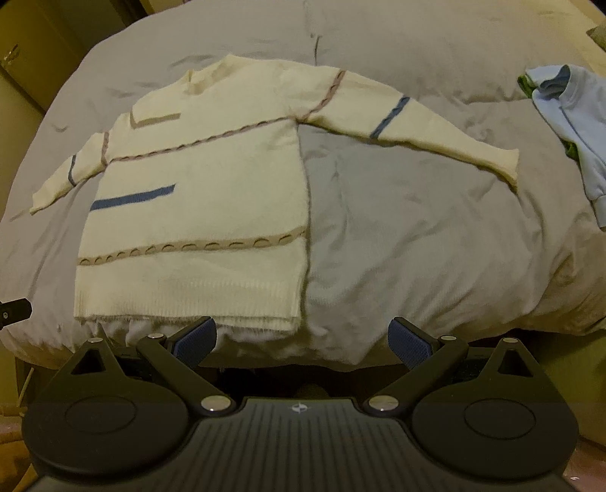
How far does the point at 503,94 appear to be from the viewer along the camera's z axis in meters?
0.378

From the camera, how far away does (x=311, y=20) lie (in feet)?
1.719

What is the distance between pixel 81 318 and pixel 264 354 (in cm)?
35.1

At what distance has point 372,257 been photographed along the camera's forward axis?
0.363 m

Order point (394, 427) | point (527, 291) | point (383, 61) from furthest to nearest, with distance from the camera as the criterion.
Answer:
point (383, 61), point (527, 291), point (394, 427)

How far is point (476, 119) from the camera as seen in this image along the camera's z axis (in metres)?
0.401

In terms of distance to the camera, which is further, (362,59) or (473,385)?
(362,59)

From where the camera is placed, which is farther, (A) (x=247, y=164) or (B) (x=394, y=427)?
(A) (x=247, y=164)

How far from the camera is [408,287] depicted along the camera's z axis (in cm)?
34.5

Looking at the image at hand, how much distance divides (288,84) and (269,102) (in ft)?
0.188

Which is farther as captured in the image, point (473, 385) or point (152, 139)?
point (152, 139)

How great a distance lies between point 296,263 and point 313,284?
0.034 meters

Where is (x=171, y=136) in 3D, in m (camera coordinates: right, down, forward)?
(-0.266, -0.255, 0.488)

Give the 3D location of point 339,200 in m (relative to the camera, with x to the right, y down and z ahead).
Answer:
(0.051, -0.088, 0.395)

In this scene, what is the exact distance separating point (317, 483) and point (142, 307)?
42.2 centimetres

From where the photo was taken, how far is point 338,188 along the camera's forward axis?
15.76 inches

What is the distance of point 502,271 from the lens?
0.331 m

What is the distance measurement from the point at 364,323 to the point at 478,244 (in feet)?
0.648

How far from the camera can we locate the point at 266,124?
447 millimetres

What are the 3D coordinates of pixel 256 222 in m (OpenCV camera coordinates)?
(-0.066, -0.056, 0.392)

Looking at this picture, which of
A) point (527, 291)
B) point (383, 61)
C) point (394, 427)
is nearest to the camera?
point (394, 427)

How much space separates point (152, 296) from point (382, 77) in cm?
54.9

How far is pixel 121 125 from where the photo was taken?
1.752ft
